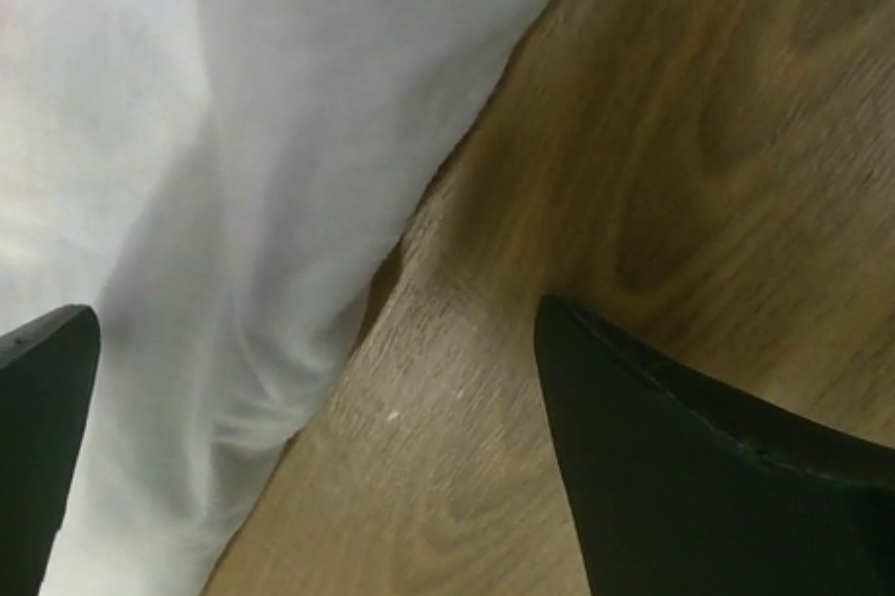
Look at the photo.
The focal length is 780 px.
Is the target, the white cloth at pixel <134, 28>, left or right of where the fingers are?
left
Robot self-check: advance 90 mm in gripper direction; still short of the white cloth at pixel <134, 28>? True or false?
false
